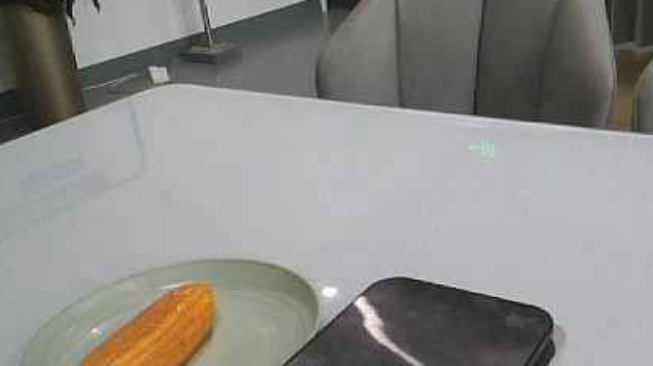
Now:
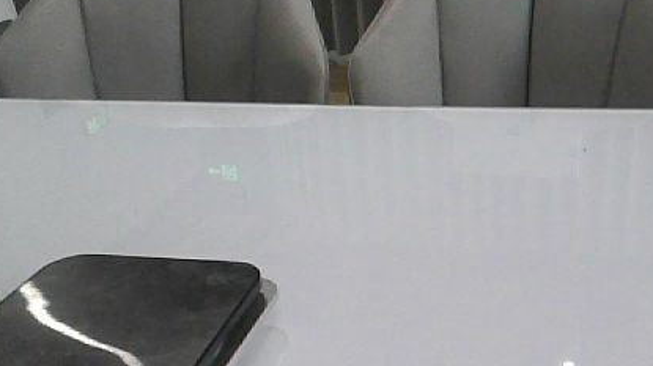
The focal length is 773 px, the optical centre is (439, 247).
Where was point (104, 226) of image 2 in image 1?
[411, 241]
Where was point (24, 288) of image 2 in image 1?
[358, 302]
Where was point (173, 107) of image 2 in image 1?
[473, 123]
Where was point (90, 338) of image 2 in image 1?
[412, 362]
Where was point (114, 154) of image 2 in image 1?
[419, 167]
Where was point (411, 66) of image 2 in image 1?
out of view
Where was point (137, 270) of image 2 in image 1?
[447, 301]
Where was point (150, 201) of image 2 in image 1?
[449, 220]
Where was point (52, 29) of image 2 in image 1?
[371, 34]
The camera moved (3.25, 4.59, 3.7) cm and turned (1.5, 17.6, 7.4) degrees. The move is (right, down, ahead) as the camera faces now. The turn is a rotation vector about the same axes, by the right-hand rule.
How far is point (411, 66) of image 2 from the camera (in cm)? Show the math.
Match in image 1: out of view, so can't triangulate
Depth ≈ 112.0 cm
